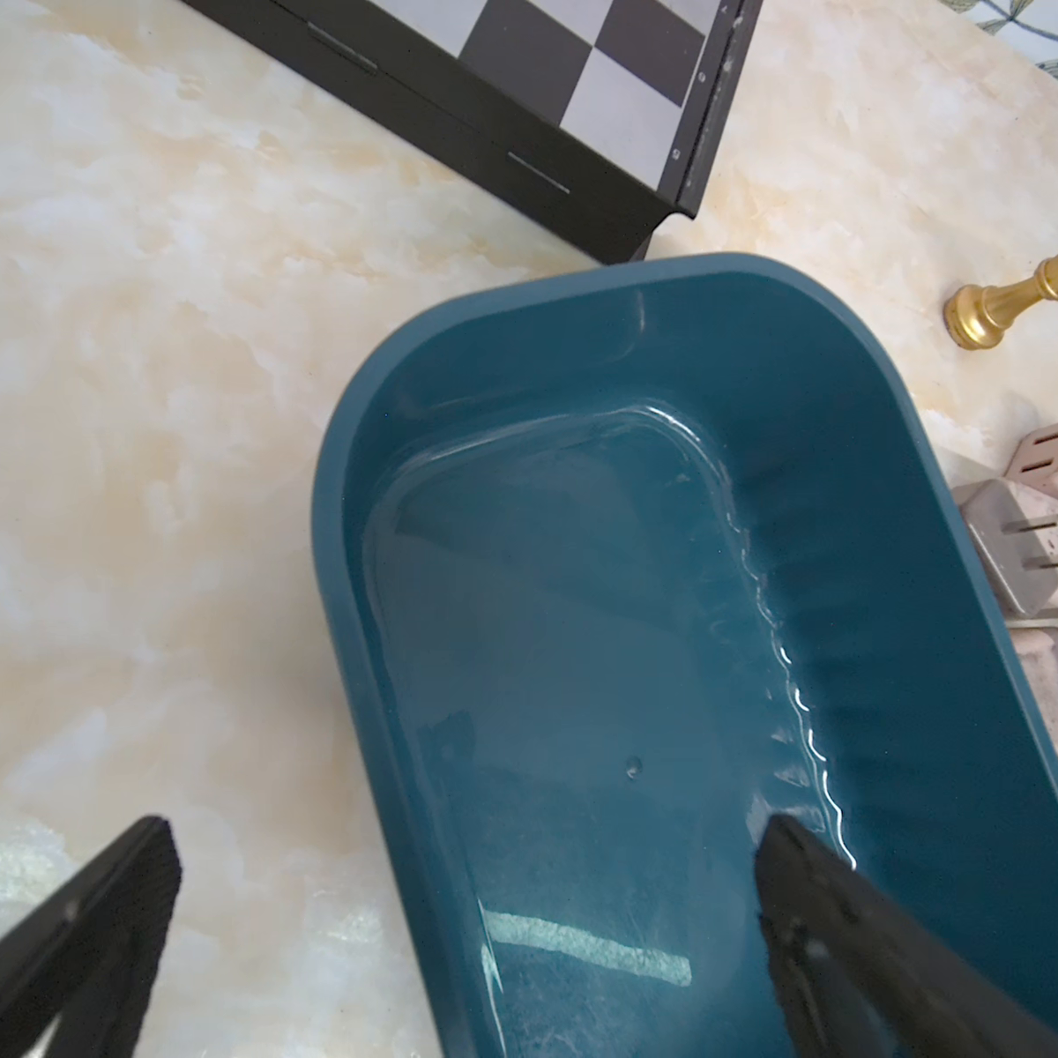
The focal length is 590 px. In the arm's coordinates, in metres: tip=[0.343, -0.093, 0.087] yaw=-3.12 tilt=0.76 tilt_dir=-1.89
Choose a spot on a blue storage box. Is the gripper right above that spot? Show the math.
Blue storage box: at (667, 629)
Spot straight below the gripper: (389, 775)
Error right in the picture ≈ 0.090 m
Error up in the picture ≈ 0.039 m
Picture right, in the arm's axes = (cos(yaw), sin(yaw)) = (cos(-3.12), sin(-3.12)) = (-1.000, -0.022)
Picture up, in the arm's axes = (-sin(yaw), cos(yaw)) = (0.022, -1.000)
Move = error right × picture right + error up × picture up = 0.090 × (-1.000, -0.022) + 0.039 × (0.022, -1.000) = (-0.089, -0.041) m
Target = tip + move = (0.343, -0.093) + (-0.089, -0.041) = (0.254, -0.134) m
Length of the move = √((-0.089)² + (-0.041)²) = 0.098 m
Lined up (within 0.02 m)? 0.098 ≥ 0.02, so no
